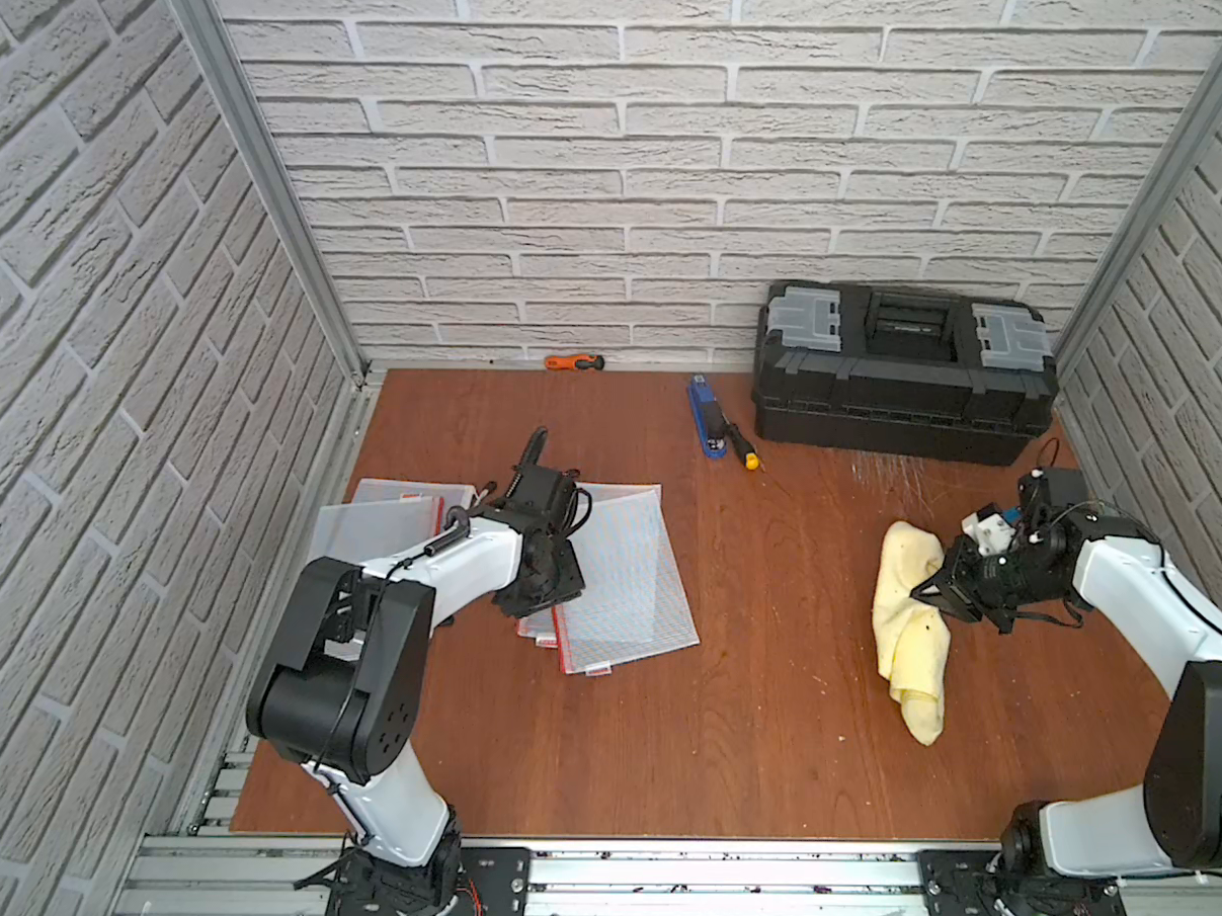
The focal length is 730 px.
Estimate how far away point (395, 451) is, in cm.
112.9
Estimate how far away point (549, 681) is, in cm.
89.8
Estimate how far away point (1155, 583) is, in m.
0.560
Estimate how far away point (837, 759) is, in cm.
84.3
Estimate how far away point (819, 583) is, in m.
0.985
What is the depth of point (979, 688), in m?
0.896
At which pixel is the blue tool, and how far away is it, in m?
(713, 430), 1.091 m
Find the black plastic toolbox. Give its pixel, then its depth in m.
(942, 382), 0.987 m
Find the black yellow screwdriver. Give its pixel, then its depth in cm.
(749, 459), 108.7 cm
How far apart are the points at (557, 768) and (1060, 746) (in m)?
0.584
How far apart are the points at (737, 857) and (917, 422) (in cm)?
59.6
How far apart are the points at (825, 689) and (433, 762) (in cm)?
46.8
